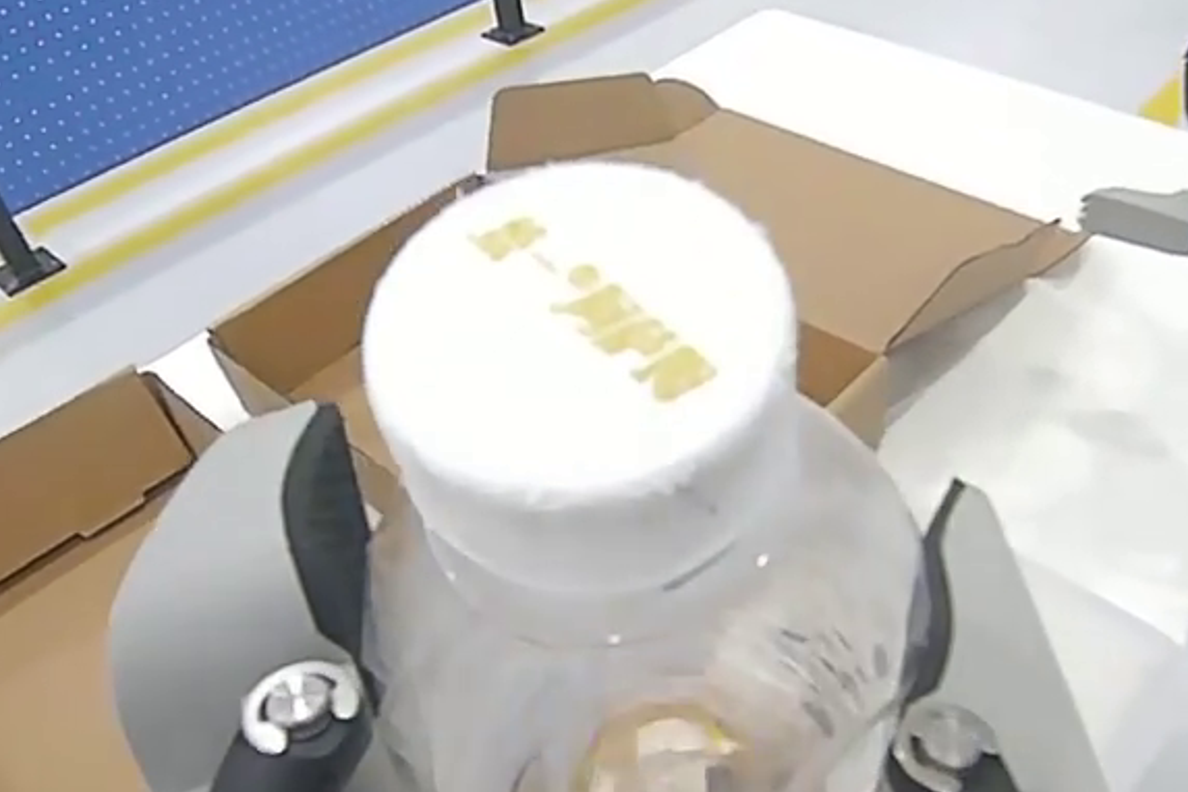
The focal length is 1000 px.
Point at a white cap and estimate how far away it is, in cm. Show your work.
Position in the image: (577, 357)
Edges: (363, 378), (793, 378)
Span in the image = 793 - 363 = 430 px
Real span ≈ 3.4 cm
Depth = focal length · real span / span in the image = 1000 · 3.4 / 430 = 7.9 cm
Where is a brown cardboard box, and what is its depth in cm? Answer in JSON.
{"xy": [880, 249], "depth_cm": 63.4}
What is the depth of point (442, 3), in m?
2.789
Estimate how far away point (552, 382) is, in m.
0.077
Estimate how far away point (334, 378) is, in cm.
62.5
